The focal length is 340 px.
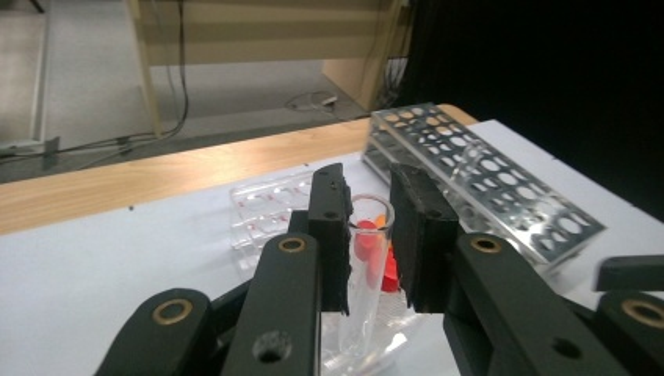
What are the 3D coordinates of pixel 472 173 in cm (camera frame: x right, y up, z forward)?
(13.7, 1.5, 33.2)

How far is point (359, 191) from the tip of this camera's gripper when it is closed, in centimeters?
29.9

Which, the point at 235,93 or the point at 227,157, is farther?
the point at 235,93

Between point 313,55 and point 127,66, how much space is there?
122.1 centimetres

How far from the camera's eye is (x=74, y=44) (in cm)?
216.1

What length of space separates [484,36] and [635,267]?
1.279m

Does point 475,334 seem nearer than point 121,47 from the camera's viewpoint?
Yes

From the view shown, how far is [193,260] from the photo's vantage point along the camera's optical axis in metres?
0.301

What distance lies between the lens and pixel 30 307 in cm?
24.8

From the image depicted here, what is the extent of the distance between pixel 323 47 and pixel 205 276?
5.039ft

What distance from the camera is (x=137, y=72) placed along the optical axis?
6.564 ft

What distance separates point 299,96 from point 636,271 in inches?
80.12

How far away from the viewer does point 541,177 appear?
1.646 ft

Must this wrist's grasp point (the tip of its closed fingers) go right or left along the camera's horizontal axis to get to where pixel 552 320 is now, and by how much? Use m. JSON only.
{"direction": "right", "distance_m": 0.024}

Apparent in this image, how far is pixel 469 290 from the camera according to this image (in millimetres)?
66

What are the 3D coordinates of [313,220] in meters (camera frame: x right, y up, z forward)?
(-0.004, -0.007, 0.079)

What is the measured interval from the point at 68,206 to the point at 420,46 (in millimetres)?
1407

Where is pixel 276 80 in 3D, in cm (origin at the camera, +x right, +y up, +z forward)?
(-36.3, 70.4, 222.8)

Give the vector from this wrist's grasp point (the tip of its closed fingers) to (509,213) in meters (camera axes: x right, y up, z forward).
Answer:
(0.151, -0.021, 0.194)

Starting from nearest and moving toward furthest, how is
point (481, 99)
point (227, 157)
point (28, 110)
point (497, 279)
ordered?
point (497, 279) < point (227, 157) < point (481, 99) < point (28, 110)

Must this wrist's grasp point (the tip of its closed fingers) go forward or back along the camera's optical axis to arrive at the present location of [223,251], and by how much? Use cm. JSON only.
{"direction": "forward", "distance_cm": 20.2}

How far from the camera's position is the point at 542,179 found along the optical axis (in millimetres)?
500

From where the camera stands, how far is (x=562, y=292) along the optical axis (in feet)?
1.125

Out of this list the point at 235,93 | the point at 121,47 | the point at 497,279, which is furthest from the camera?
the point at 121,47

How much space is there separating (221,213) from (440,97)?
1.386 metres

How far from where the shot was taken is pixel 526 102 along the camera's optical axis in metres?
1.174

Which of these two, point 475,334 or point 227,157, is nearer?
point 475,334
